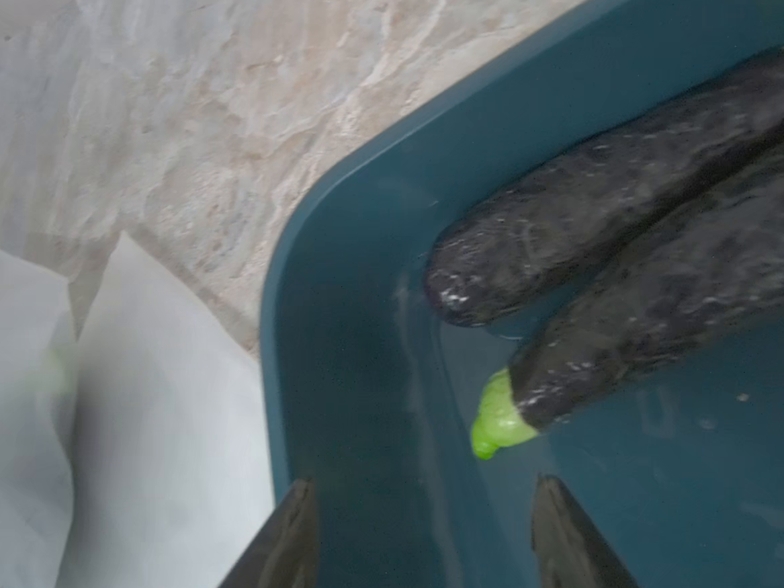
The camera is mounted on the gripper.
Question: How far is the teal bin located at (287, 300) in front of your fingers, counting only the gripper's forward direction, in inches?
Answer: 2.9

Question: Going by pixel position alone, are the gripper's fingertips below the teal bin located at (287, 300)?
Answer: yes

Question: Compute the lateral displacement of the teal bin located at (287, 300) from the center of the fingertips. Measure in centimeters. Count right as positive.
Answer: -5.0

